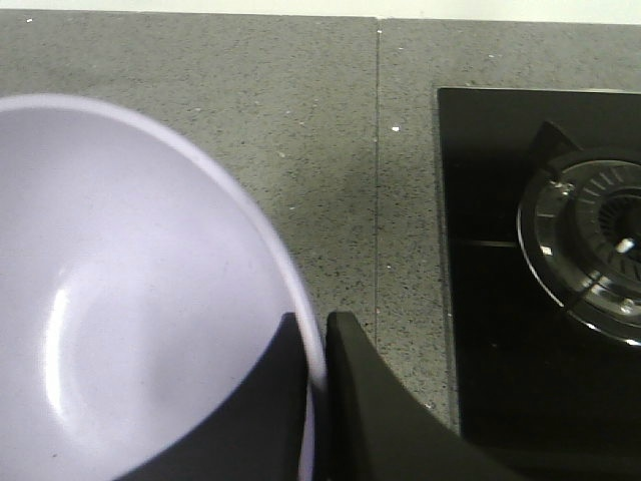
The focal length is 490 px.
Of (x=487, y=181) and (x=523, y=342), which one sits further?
(x=487, y=181)

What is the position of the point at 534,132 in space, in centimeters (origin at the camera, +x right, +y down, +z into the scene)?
(20.6, -9.0, 48.2)

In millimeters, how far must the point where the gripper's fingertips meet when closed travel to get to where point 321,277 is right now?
298

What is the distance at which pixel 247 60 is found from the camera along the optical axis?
54.5cm

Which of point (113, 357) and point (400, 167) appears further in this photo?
point (400, 167)

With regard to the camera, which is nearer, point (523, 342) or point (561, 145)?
point (523, 342)

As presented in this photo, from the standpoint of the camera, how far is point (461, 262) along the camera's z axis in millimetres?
419

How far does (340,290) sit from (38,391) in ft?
0.909

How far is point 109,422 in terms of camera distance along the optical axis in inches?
6.02

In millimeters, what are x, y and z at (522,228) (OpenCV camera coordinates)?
(171, 3, 425)

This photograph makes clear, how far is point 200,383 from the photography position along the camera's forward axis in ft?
0.487

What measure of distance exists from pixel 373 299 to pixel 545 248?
148 mm

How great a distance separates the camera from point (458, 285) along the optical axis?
16.09 inches

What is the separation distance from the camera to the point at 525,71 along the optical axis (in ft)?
1.732

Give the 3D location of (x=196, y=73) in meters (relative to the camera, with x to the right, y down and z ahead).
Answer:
(-0.136, -0.165, 0.537)

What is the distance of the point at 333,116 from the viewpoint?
0.504 metres

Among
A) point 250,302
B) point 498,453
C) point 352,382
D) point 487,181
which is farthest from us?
point 487,181

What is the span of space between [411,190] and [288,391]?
39.2 centimetres

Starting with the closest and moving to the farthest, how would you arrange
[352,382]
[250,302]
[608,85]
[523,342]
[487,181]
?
[352,382]
[250,302]
[523,342]
[487,181]
[608,85]

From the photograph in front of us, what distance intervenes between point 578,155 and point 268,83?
1.020ft

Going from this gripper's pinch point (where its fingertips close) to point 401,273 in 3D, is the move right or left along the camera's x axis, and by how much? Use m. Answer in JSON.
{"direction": "right", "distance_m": 0.067}

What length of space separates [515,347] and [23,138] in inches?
14.13

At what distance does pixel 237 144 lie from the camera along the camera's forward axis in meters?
0.488

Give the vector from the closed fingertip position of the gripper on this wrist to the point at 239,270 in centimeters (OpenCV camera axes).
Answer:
(-2.4, -1.7, 2.3)

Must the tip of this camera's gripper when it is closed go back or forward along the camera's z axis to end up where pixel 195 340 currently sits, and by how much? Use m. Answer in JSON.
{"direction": "forward", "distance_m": 0.030}

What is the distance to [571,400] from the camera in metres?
0.364

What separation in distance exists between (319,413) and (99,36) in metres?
0.592
